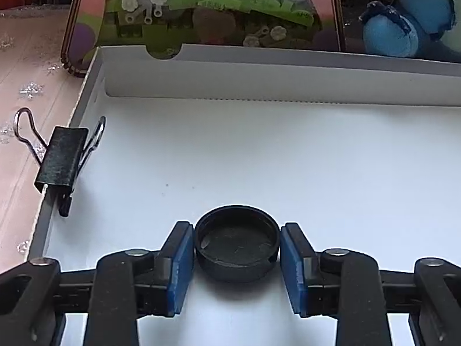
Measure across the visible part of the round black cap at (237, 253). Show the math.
Real size ≈ 3.1 cm
Endpoints: (237, 205), (237, 283)
Size in the image = 283 − 205 = 78 px
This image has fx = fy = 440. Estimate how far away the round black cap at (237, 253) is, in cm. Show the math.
Depth = focal length × real size / size in the image = 440 × 3.1 / 78 = 17.5 cm
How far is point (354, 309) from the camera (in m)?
0.076
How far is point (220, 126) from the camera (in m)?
0.236
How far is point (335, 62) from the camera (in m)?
0.250
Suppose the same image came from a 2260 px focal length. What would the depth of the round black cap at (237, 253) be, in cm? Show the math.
Depth = focal length × real size / size in the image = 2260 × 3.1 / 78 = 89.8 cm
